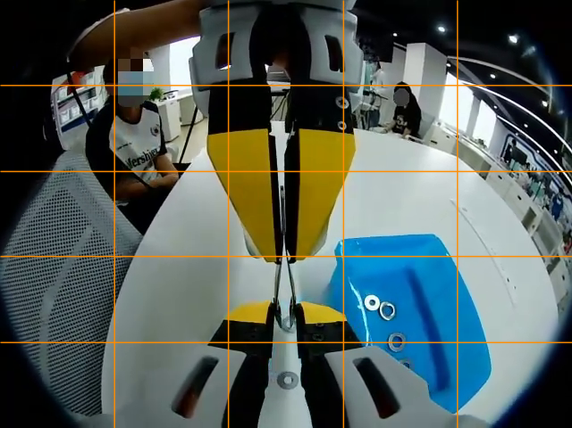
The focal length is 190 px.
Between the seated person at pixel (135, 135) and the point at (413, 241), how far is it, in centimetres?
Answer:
82.8 centimetres
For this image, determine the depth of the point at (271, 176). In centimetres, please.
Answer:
6.1 centimetres
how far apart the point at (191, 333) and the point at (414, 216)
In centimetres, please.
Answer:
33.2 centimetres
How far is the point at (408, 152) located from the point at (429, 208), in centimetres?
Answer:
33.9 centimetres
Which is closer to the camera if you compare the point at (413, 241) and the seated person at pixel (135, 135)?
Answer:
the point at (413, 241)
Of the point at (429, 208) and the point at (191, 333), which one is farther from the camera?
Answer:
the point at (429, 208)
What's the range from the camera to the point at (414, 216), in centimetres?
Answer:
25.8 centimetres
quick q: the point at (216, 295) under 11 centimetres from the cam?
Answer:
no
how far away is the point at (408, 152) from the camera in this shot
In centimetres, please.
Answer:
51.3 centimetres
